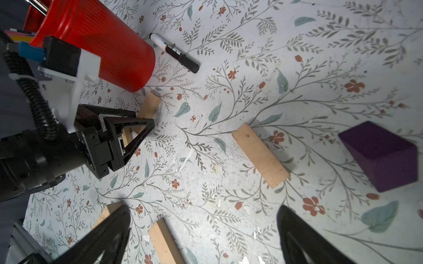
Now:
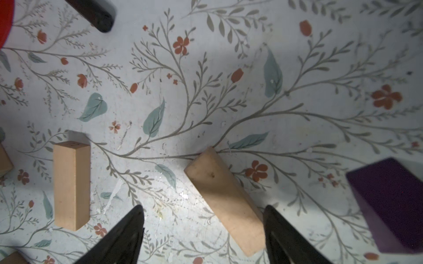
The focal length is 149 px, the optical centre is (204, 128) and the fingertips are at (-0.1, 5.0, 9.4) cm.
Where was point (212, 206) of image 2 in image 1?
[248, 155]
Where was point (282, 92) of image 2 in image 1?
[289, 90]
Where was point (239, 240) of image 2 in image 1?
[266, 177]
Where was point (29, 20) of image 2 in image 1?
[159, 73]
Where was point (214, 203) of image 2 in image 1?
[249, 153]
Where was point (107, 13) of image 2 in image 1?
[197, 64]
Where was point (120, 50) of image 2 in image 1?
[200, 80]
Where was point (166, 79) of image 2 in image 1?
[223, 91]
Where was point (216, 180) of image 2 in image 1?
[250, 138]
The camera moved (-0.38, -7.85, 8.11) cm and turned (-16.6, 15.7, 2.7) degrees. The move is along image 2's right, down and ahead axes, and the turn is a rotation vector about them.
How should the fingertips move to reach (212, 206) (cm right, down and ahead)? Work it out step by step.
Same point in image 1: (248, 155)
Lens distortion: small
Corrected for the turn = (248, 155) rotated by (16.6, -15.7, -2.7) degrees = (206, 110)
Parallax in y = 110 - 206 = -96 px
Pixels from centre = 110 - 128 = -18 px
Depth = (focal length * move down - pixels from centre * move ahead) / parallax = (149 * (-7.85) - (-18) * 8.11) / (-96) = (-1169.65 - (-145.98)) / (-96) = -1023.67 / (-96) = 10.7 cm
Right of the camera: about 0.6 cm
Down from the camera: about 5.2 cm
Offset = (right, down, depth) - fingertips = (0.6, 5.2, 10.7) - (-0.1, 5.0, 9.4) = (0.7, 0.2, 1.3) cm
Would the fingertips close on that exact spot? maybe
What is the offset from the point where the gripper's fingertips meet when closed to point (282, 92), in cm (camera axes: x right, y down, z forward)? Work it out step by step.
Same point in image 1: (289, 90)
Lens distortion: small
Corrected for the turn = (289, 90) rotated by (16.6, -15.7, -2.7) degrees = (245, 43)
Parallax in y = 43 - 92 = -49 px
Pixels from centre = 43 - 128 = -85 px
Depth = (focal length * move down - pixels from centre * move ahead) / parallax = (149 * (-7.85) - (-85) * 8.11) / (-49) = (-1169.65 - (-689.35)) / (-49) = -480.3 / (-49) = 9.8 cm
Right of the camera = (x - centre x) * depth / focal length = (282 - 204) * 9.8 / 149 = 5.1 cm
Down from the camera = (y - centre y) * depth / focal length = (92 - 128) * 9.8 / 149 = -2.4 cm
Offset = (right, down, depth) - fingertips = (5.1, -2.4, 9.8) - (-0.1, 5.0, 9.4) = (5.2, -7.4, 0.4) cm
Would the fingertips close on that exact spot? no
